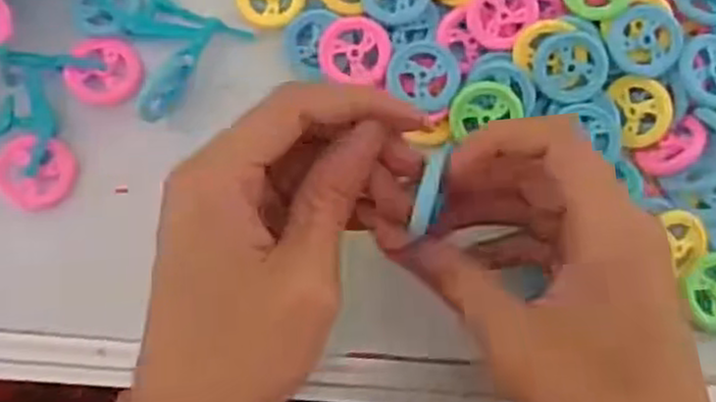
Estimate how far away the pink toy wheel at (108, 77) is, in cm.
32.0
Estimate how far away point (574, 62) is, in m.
0.308
